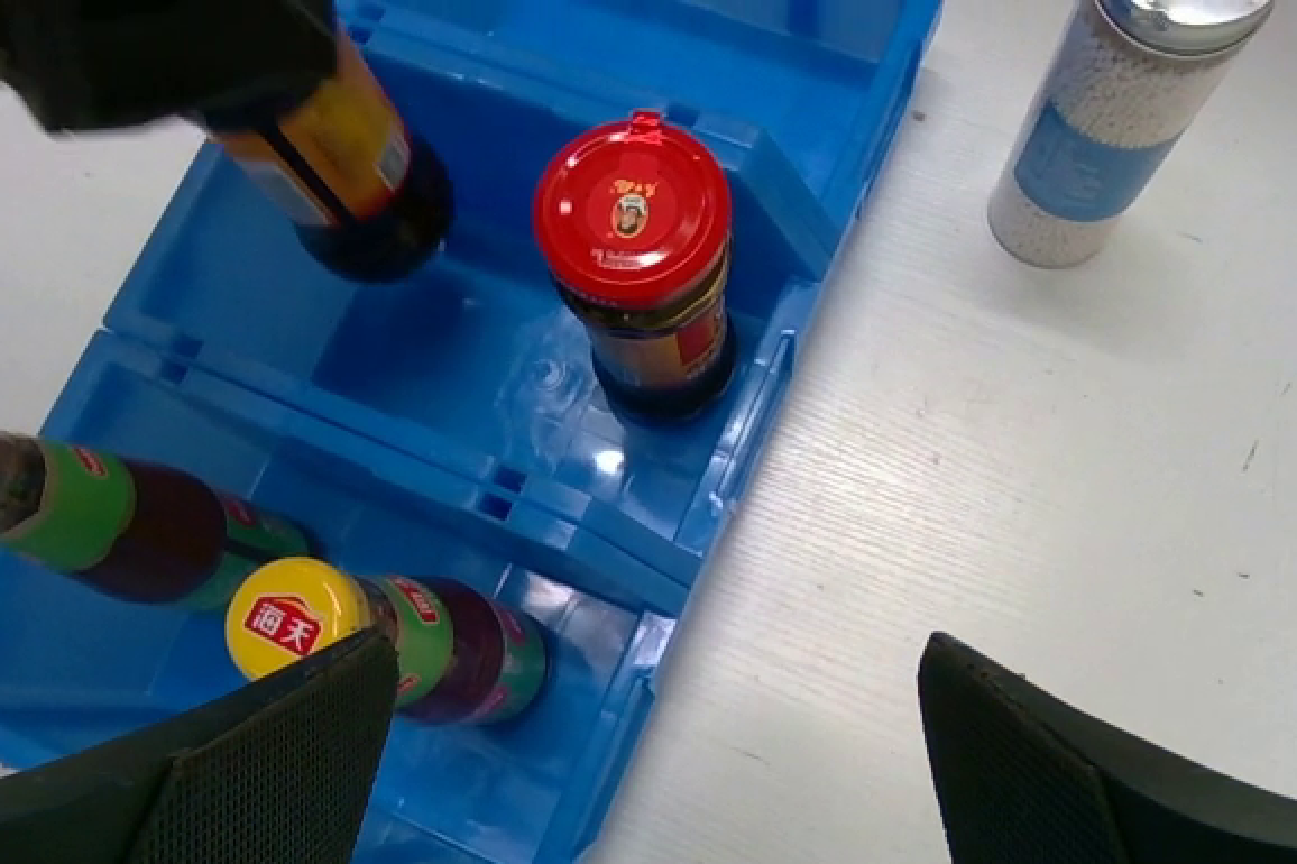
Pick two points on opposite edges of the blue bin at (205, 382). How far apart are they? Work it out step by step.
True span ~ 24.6 cm
Edge pixels: (141, 254), (731, 509)
Span in pixels = sqrt((731 - 141)**2 + (509 - 254)**2) = 643 px
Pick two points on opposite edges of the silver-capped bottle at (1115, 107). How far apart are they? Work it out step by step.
True span ~ 5.5 cm
Edge pixels: (1053, 62), (1169, 146)
Span in pixels = sqrt((1169 - 1053)**2 + (146 - 62)**2) = 143 px
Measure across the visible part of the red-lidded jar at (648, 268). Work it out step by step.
True span ~ 6.0 cm
Edge pixels: (567, 304), (729, 233)
Span in pixels = sqrt((729 - 567)**2 + (304 - 233)**2) = 177 px
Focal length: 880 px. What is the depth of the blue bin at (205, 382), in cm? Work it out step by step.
Depth = focal length * true span / span in pixels = 880 * 24.6 / 643 = 33.7 cm
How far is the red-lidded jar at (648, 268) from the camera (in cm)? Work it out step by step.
Depth = focal length * true span / span in pixels = 880 * 6.0 / 177 = 29.8 cm
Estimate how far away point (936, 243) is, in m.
0.428
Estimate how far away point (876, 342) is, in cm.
42.0
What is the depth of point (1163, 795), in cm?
8.1
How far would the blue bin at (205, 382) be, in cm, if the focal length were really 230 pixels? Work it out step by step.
Depth = focal length * true span / span in pixels = 230 * 24.6 / 643 = 8.8 cm
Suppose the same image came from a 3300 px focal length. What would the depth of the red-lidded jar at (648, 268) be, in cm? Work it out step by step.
Depth = focal length * true span / span in pixels = 3300 * 6.0 / 177 = 111.9 cm
